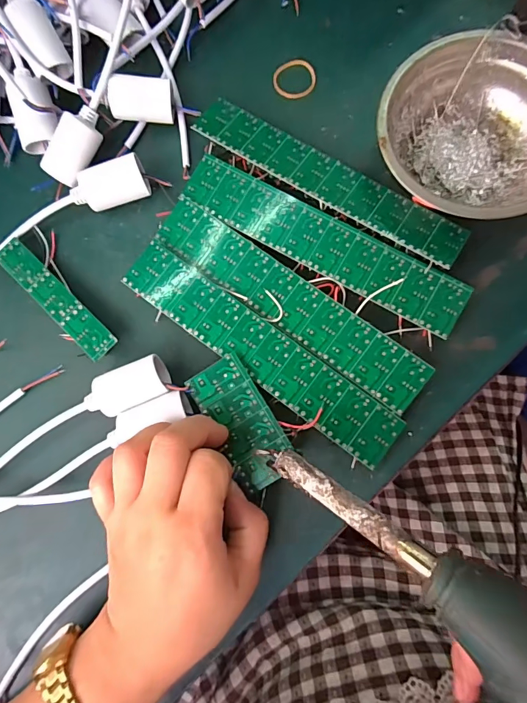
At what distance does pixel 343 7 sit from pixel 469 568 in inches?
15.59

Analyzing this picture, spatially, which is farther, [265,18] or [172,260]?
[265,18]

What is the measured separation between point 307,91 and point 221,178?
106 mm

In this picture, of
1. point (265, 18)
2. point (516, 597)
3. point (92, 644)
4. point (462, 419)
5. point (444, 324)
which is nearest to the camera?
point (516, 597)

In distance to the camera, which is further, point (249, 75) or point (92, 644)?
point (249, 75)

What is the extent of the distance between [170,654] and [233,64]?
0.40 m

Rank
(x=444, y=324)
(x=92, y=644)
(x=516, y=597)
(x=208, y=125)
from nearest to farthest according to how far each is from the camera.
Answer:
(x=516, y=597) < (x=92, y=644) < (x=444, y=324) < (x=208, y=125)

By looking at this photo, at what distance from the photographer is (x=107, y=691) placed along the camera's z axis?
202mm

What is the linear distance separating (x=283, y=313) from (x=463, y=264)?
0.13m

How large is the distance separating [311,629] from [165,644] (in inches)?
6.44

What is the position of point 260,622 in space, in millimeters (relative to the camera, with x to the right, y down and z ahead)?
(-3, 223, 334)

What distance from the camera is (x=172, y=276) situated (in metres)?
0.27

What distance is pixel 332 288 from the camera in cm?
27.8

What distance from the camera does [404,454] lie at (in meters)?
0.26

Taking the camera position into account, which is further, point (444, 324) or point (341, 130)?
point (341, 130)

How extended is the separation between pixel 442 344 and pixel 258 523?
0.547 feet

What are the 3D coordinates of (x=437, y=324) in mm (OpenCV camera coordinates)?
(111, -17, 260)

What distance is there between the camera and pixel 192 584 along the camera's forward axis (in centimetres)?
19.7

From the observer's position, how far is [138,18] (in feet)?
1.03

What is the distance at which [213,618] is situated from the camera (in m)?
0.21

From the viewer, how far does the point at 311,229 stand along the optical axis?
277mm

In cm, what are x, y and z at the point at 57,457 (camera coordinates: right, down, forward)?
(-13.9, 7.2, 27.4)

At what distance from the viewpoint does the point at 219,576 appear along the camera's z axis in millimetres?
203
